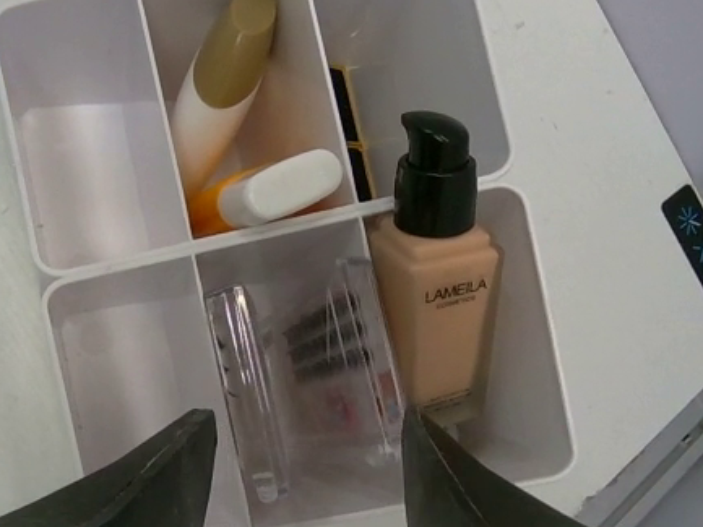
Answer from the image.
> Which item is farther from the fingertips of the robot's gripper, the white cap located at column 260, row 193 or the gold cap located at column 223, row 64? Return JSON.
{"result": "gold cap"}
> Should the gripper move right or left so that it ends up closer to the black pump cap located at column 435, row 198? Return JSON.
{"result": "right"}
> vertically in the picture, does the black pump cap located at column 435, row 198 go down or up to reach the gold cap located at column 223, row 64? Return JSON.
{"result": "up"}
